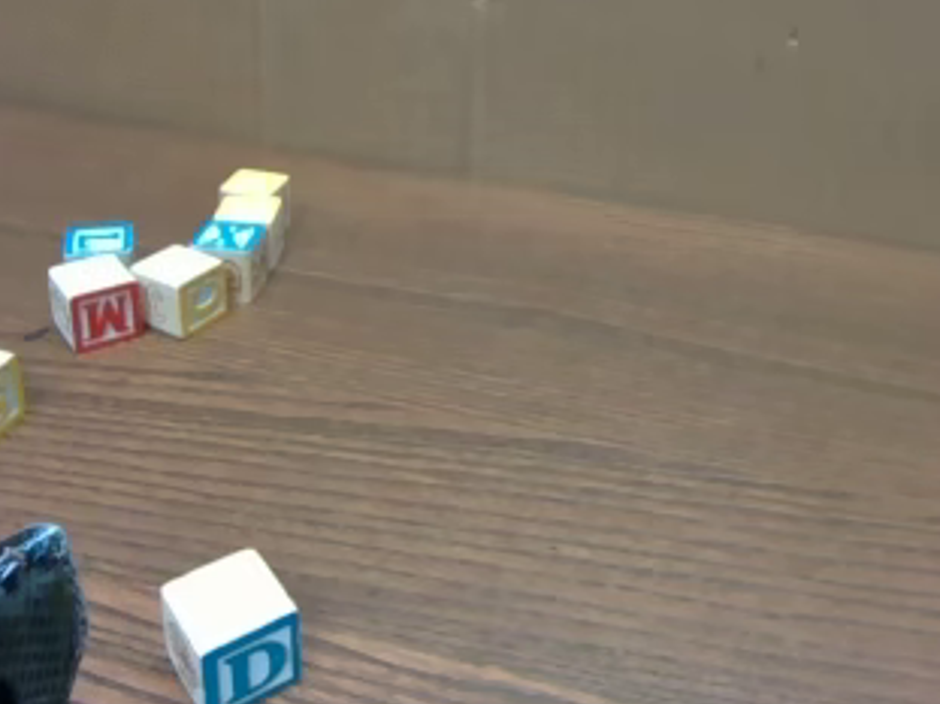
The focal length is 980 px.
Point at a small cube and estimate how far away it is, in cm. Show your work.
Location: (231, 614)
Opposite edges: (199, 570), (265, 695)
Span in the image = √((265 - 199)² + (695 - 570)²) = 141 px
Real span ≈ 4.1 cm
Depth = focal length · real span / span in the image = 980 · 4.1 / 141 = 28.5 cm
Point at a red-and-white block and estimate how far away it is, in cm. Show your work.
Location: (95, 285)
Opposite edges: (86, 258), (108, 346)
Span in the image = √((108 - 86)² + (346 - 258)²) = 91 px
Real span ≈ 4.1 cm
Depth = focal length · real span / span in the image = 980 · 4.1 / 91 = 44.2 cm
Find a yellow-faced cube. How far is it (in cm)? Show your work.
Location: (182, 276)
Opposite edges: (165, 248), (203, 324)
Span in the image = √((203 - 165)² + (324 - 248)²) = 85 px
Real span ≈ 3.9 cm
Depth = focal length · real span / span in the image = 980 · 3.9 / 85 = 45.0 cm
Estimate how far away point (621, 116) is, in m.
0.612
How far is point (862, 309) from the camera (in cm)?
53.3
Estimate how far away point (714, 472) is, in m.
0.398
